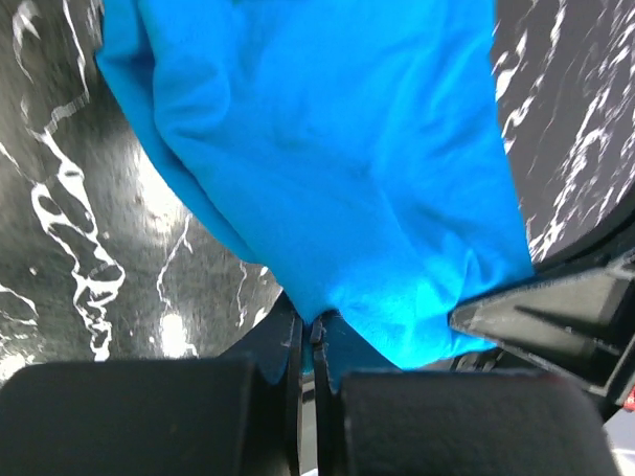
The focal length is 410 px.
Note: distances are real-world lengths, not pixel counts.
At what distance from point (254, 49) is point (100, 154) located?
0.092m

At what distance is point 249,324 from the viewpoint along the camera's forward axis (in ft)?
1.002

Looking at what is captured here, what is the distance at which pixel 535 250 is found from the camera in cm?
47.7

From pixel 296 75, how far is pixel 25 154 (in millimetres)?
133

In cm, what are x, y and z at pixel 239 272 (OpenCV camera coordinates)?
(-5.3, 2.4, 27.7)

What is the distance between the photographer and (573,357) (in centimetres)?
21.0

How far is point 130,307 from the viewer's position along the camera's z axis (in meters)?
0.249

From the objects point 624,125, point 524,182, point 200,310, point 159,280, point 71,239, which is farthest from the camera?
point 624,125

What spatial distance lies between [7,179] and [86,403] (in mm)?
204

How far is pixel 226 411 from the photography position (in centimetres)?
3.1

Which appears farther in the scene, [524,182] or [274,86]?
[524,182]

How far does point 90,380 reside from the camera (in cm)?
3.2

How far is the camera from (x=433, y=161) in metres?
0.227

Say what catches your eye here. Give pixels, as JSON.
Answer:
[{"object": "blue cloth", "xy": [324, 165]}]

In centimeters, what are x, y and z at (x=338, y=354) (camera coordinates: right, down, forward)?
(0.4, 2.4, 8.3)

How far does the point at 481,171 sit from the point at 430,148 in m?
0.033

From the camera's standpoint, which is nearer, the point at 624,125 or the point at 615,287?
the point at 615,287

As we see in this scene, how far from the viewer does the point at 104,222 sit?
217 millimetres
